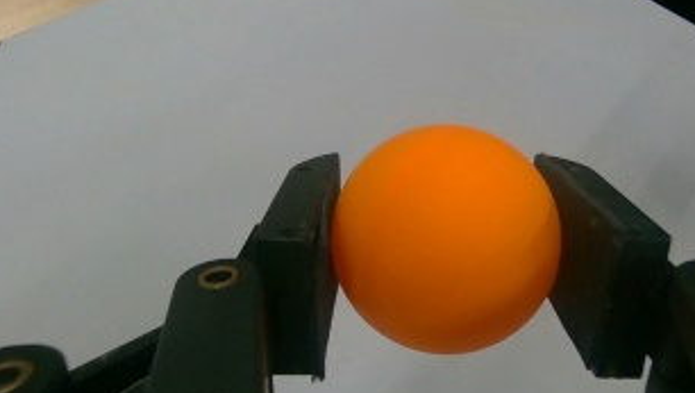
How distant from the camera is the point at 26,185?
23.8cm

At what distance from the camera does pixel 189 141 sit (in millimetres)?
261

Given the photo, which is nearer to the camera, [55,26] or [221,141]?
[221,141]

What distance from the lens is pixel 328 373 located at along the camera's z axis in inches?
8.22

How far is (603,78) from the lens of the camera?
1.101 feet

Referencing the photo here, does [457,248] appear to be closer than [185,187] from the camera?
Yes

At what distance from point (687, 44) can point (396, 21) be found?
241 millimetres

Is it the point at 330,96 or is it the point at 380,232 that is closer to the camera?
the point at 380,232

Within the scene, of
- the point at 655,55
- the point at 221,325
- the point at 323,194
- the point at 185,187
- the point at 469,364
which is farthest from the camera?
the point at 655,55

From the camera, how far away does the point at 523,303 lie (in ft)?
0.270

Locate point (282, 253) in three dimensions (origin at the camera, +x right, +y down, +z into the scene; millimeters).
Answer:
(-10, 9, 76)

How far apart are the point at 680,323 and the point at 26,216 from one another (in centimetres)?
25.1

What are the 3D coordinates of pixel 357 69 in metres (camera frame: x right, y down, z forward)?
(0.007, -0.079, 0.306)

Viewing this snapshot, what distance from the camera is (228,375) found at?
0.184 ft

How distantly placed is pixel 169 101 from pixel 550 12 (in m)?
0.285

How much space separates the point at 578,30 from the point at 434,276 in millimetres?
353

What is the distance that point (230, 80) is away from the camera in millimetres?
287

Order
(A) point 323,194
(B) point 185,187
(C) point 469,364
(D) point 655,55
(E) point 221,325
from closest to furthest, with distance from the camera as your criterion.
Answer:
(E) point 221,325 → (A) point 323,194 → (C) point 469,364 → (B) point 185,187 → (D) point 655,55

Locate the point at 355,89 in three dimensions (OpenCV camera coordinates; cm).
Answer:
(0.5, -6.4, 29.7)

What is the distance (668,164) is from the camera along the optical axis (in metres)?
0.300

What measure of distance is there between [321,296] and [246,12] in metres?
0.279

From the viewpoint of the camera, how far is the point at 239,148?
0.864 ft

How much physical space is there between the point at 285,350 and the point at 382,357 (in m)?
0.143
